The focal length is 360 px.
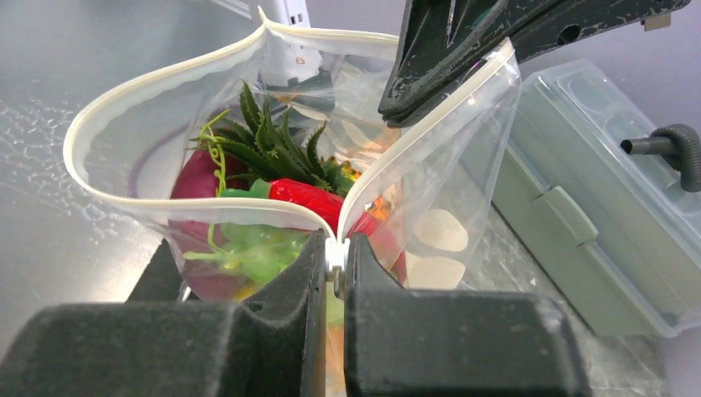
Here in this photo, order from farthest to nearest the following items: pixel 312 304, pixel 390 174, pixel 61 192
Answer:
pixel 61 192, pixel 390 174, pixel 312 304

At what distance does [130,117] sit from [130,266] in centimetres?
29.9

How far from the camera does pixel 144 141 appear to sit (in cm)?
18.3

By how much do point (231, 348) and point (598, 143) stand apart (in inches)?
23.19

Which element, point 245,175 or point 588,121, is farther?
point 588,121

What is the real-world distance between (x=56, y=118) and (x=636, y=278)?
0.824 meters

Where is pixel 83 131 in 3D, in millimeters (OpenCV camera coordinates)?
(-118, -28, 153)

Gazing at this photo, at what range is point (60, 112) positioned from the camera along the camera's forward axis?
0.463 m

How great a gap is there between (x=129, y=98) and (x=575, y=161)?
562 millimetres

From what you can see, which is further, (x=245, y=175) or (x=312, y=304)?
(x=245, y=175)

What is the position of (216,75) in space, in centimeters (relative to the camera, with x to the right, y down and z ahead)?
(-7.5, -6.4, 19.0)

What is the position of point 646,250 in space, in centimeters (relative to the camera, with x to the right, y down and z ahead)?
(40.3, 7.4, 49.4)

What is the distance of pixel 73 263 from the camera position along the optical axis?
38.6 centimetres

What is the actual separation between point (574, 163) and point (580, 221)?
8.6 cm

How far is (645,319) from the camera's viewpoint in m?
0.508

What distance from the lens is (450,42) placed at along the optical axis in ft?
0.493

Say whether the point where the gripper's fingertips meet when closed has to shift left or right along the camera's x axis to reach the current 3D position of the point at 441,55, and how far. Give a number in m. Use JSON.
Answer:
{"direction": "right", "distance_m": 0.041}

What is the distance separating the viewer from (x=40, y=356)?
1.20 inches

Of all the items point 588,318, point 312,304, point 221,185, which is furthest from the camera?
point 588,318

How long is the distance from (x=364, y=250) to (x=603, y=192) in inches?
20.85

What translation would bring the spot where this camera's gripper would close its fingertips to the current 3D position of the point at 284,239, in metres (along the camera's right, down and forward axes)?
(-0.027, 0.000, 0.012)

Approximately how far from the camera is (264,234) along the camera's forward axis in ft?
0.532

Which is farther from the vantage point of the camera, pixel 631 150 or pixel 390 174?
pixel 631 150

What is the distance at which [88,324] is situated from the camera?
0.105 ft

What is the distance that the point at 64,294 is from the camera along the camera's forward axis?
37.0 cm

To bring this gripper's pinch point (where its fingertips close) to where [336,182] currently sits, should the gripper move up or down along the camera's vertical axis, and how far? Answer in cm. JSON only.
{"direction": "up", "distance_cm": 2.7}

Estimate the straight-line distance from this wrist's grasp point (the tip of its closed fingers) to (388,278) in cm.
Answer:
5.6
